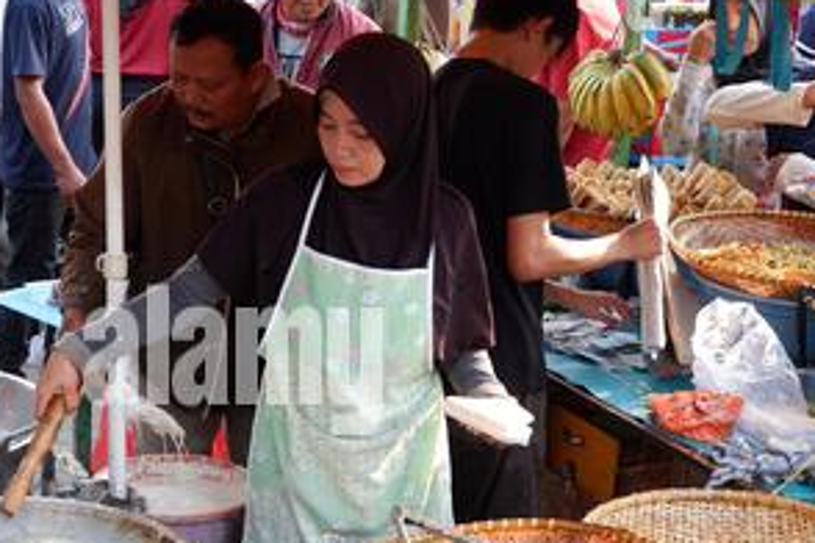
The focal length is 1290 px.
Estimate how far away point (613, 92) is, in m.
4.422
